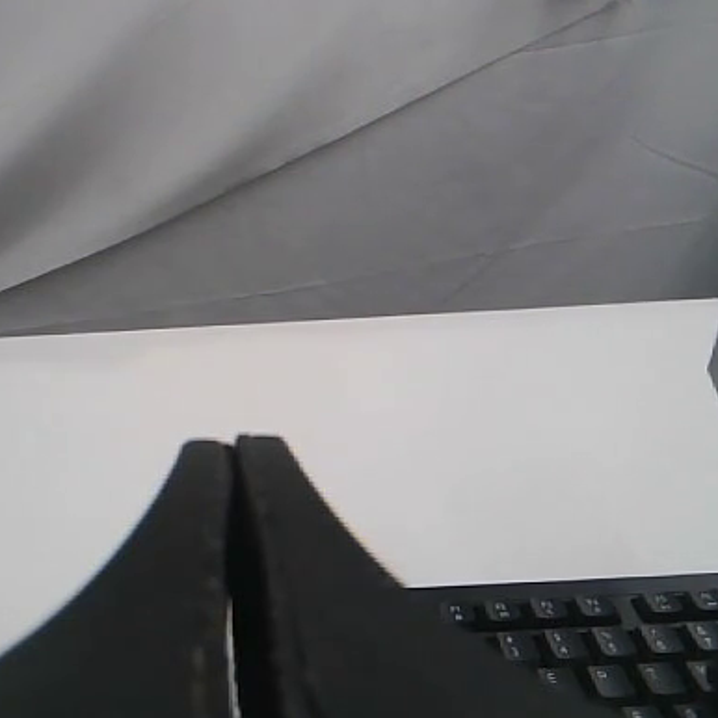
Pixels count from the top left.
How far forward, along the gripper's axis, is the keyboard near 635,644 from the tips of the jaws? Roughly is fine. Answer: Estimated 11 cm.
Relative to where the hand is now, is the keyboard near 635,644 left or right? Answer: Right.
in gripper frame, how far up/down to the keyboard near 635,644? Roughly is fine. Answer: It's 11 cm down in the gripper's frame.
